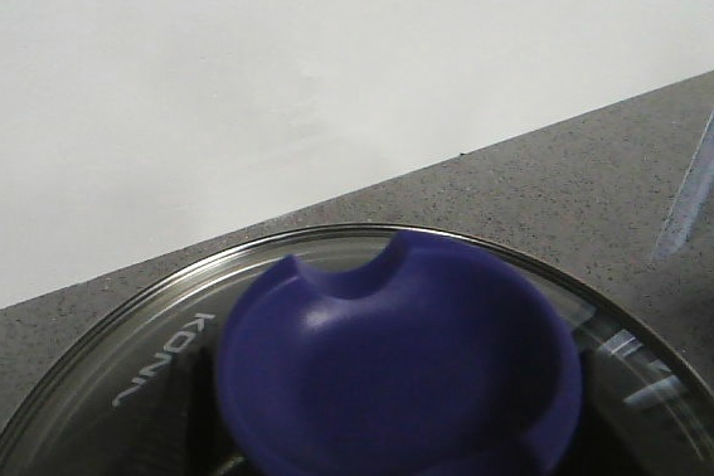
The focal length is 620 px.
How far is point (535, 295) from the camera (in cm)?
12.0
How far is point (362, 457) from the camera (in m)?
0.101
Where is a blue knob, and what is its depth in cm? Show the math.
Position in the image: (399, 389)
Opposite edges: (226, 422), (574, 345)
Size in the image = √((574 - 226)² + (422 - 345)²) = 356 px
Actual size ≈ 6.0 cm
Distance = focal length · actual size / size in the image = 620 · 6.0 / 356 = 10.4 cm
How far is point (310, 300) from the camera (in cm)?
12.0
